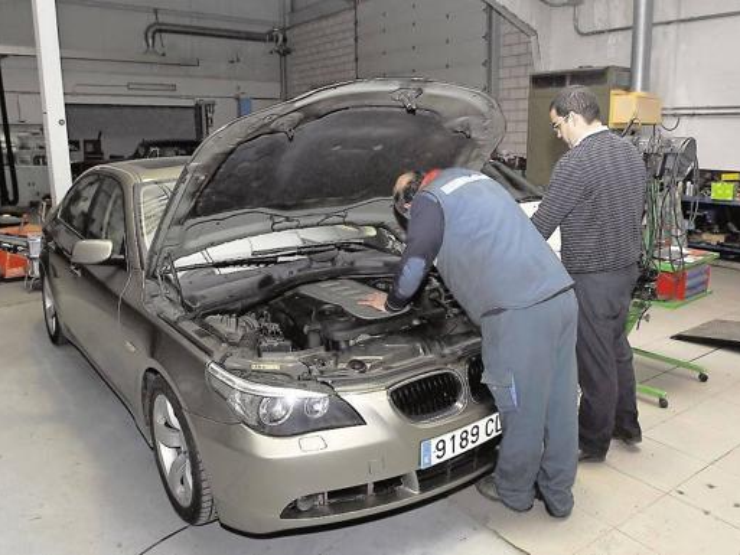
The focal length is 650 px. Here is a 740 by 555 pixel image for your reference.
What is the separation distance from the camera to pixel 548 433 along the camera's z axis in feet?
7.33

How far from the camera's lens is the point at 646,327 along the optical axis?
4.63 metres

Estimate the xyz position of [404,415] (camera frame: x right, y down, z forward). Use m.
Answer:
(0.11, 0.42, 1.95)

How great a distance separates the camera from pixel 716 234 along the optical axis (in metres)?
6.88

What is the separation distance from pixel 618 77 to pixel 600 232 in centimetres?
534

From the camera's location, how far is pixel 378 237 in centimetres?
335

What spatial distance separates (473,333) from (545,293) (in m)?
0.36

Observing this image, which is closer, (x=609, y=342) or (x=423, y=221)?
(x=423, y=221)

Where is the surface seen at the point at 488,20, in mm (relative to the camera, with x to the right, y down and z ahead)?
(1669, -3619, 9026)

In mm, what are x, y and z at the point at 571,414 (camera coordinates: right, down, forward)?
(704, 477, 2218)

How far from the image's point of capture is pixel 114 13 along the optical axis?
1270cm

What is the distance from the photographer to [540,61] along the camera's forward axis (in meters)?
8.28

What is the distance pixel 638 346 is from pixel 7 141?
1137 cm

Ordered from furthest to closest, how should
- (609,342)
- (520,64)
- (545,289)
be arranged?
(520,64)
(609,342)
(545,289)

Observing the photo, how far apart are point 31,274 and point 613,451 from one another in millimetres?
5348

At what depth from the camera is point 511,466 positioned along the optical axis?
2204 mm

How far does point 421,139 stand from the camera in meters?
2.76

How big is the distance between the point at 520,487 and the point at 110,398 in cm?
227

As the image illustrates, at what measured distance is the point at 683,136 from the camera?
277 inches

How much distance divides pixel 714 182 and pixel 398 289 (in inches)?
235

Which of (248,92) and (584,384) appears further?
(248,92)

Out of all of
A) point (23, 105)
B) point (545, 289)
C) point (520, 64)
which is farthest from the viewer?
point (23, 105)

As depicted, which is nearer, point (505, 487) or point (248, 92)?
point (505, 487)
